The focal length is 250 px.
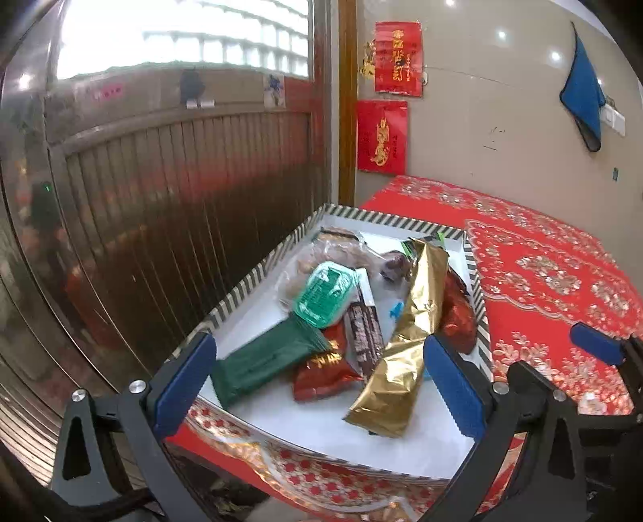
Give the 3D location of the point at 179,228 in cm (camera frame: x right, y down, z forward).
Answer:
(-22.9, -6.1, 35.9)

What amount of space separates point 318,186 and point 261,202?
26.6cm

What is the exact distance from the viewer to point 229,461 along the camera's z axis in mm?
115

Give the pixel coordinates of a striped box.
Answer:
(257, 273)

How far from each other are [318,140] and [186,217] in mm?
461

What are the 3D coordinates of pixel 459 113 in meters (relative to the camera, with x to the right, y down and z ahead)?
(0.436, -0.469, 0.564)

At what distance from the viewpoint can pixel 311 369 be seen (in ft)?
0.532

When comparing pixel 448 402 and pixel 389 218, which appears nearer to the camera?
pixel 448 402

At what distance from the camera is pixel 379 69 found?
23.58 inches

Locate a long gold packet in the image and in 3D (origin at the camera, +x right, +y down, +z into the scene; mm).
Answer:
(410, 341), at (64, 53, 158)

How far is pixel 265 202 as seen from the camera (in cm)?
54.3

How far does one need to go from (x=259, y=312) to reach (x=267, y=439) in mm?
129

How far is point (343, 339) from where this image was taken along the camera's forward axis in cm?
17.8

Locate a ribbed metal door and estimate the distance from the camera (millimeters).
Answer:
(161, 209), 317 millimeters

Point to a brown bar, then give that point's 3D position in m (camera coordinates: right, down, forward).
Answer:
(364, 333), at (0.035, 0.052, 0.179)

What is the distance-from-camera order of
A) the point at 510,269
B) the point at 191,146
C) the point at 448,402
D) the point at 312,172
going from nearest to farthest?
the point at 448,402 < the point at 510,269 < the point at 191,146 < the point at 312,172

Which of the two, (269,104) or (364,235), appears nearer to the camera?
(364,235)

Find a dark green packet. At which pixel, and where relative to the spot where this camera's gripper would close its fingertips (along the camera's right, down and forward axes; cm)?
(261, 361), offset (-4.1, 3.6, 3.7)

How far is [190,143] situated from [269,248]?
0.336m

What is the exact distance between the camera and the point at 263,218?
55.4 centimetres

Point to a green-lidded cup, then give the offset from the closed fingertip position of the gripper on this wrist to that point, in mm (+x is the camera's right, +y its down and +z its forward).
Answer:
(326,293), offset (7, -12, 65)

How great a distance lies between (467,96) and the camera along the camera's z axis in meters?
0.519

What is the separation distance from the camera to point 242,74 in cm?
34.5
